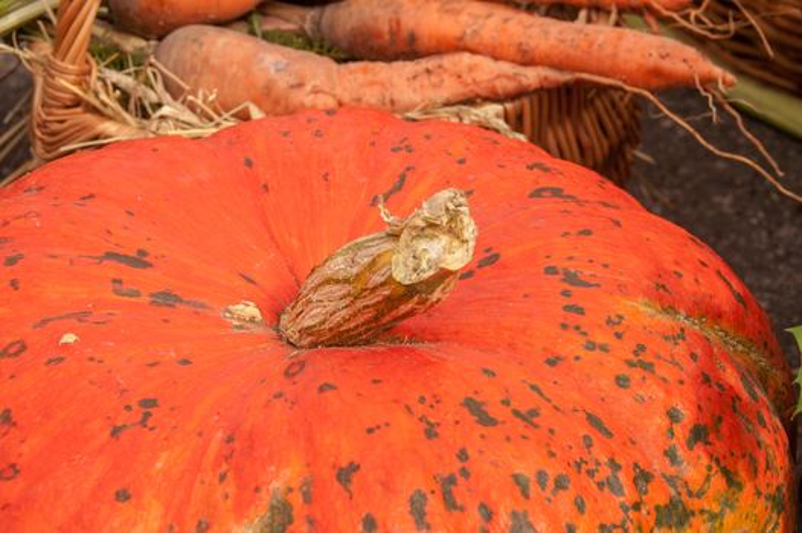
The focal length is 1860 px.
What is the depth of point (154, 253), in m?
0.711
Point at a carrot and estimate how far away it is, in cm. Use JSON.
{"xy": [330, 78], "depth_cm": 92.4}
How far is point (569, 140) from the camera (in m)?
0.957
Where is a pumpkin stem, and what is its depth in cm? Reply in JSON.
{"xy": [383, 276], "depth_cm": 64.9}
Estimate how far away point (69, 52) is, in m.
0.861
